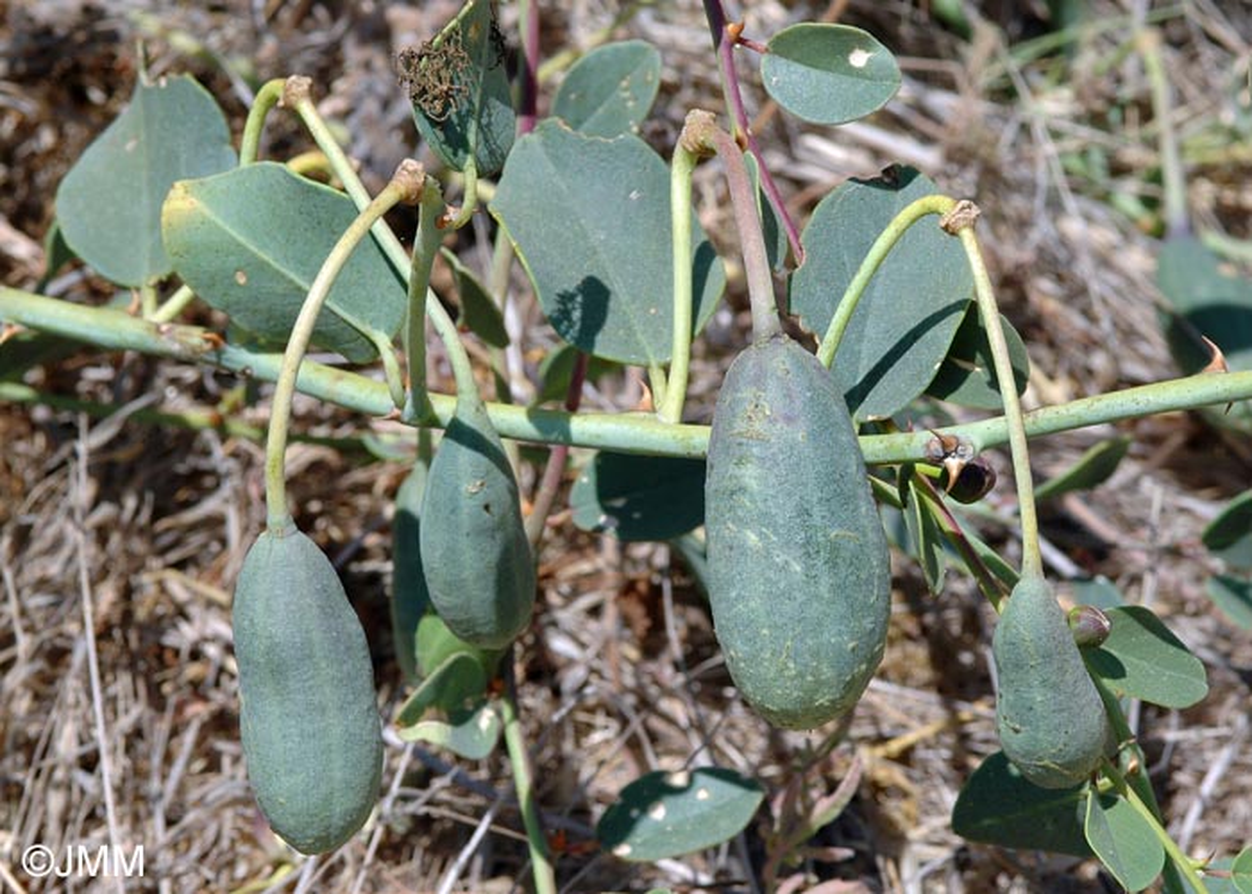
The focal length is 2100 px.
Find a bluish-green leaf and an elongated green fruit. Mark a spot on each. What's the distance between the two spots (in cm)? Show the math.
Bluish-green leaf: at (891, 295), depth ≈ 29.8 cm
Elongated green fruit: at (791, 540), depth ≈ 23.7 cm
Gap in the image plane ≈ 3.7 cm
Depth gap = 29.8 − 23.7 = 6.1 cm
Distance = √(gap in the image plane² + depth gap²) = √(3.7² + 6.1²) = 7.1 cm
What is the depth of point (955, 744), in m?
0.394
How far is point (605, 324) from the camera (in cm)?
30.6
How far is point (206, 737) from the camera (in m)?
0.395
